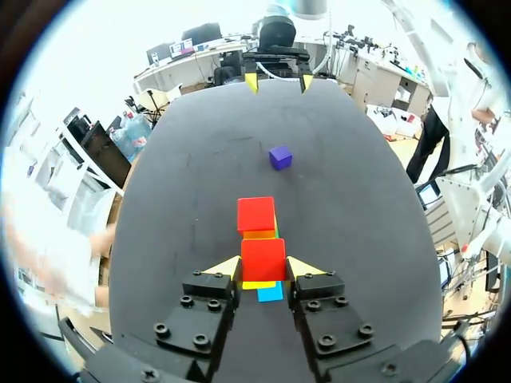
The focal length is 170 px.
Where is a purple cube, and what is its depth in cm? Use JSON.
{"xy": [281, 157], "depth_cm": 29.2}
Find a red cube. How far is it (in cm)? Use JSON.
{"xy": [263, 255], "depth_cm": 10.9}
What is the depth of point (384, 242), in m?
0.23
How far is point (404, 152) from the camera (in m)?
1.36
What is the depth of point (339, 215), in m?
0.26
